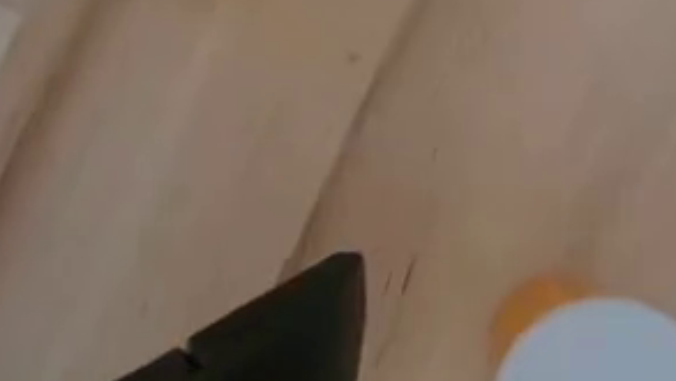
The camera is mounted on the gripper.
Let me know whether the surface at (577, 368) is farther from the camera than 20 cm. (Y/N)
N
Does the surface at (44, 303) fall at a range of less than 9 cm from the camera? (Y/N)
N
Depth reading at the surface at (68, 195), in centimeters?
roughly 22.0 cm
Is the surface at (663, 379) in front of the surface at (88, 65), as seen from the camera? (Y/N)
Y
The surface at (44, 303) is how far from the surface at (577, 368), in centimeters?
roughly 14.7 cm
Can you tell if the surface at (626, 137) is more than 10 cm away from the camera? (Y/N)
Y
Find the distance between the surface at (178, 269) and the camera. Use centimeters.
roughly 21.6 cm
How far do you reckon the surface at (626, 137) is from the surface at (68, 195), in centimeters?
roughly 15.4 cm
